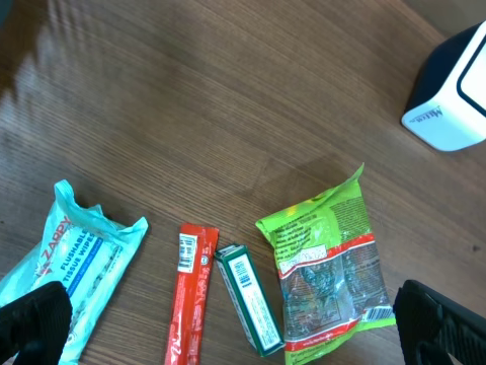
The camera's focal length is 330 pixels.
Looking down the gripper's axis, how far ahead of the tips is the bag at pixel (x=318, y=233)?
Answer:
Roughly 7.2 in.
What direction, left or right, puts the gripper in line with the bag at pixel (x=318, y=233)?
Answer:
Right.
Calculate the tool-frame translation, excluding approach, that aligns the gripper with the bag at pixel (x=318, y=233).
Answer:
Right 3.1 in; down 4.1 in.
